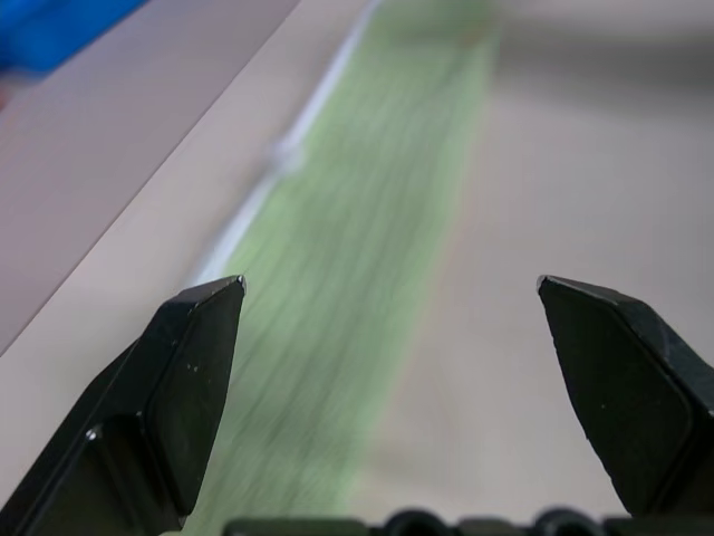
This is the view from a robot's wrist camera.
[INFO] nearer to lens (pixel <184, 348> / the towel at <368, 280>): Pixel <184, 348>.
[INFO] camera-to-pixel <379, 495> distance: 16.8 centimeters.
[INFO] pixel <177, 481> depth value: 6.7 centimeters.
